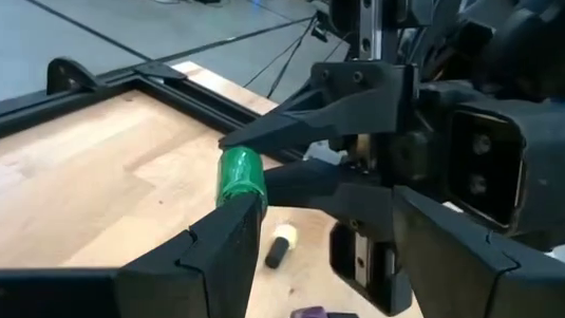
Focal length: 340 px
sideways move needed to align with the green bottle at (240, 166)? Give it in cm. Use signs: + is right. -2.9
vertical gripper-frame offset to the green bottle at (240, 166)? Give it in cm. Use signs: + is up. 0.6
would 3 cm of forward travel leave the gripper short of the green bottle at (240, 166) No.
